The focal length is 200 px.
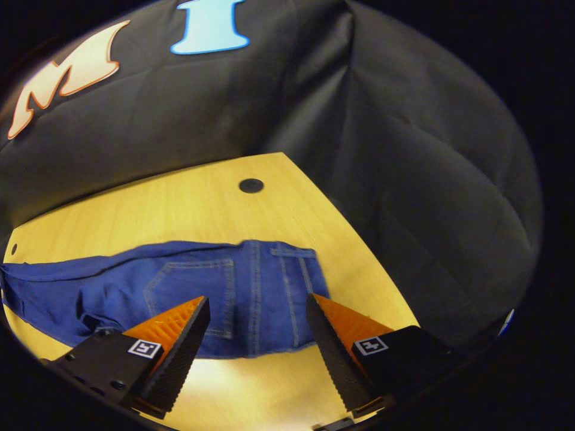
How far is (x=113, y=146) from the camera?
0.917 ft

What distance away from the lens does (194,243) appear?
0.842 ft

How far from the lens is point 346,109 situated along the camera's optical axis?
56.4 cm

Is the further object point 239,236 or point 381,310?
point 239,236

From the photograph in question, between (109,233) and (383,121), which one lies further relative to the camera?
(383,121)

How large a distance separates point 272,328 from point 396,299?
0.195 metres

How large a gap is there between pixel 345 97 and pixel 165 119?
1.873 ft

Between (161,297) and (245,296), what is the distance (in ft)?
0.360

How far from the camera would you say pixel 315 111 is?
53.2 centimetres

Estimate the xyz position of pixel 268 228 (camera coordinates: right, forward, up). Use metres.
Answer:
(-0.033, 0.324, -0.026)

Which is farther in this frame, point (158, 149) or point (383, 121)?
point (383, 121)

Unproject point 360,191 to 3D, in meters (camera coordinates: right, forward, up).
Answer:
(0.285, 0.707, 0.104)

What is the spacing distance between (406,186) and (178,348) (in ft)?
2.161

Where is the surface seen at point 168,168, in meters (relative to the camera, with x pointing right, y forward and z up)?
(-0.300, 0.414, 0.143)

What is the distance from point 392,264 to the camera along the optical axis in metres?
0.665

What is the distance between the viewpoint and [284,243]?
28.3cm

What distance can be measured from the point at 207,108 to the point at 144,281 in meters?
0.425

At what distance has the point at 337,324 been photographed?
0.096 meters

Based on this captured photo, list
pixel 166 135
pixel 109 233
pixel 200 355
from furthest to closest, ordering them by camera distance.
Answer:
pixel 166 135 → pixel 109 233 → pixel 200 355

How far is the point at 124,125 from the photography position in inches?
10.43

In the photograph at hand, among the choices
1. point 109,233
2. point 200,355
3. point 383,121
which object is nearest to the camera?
point 200,355

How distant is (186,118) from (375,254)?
834 mm

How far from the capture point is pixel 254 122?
454 millimetres
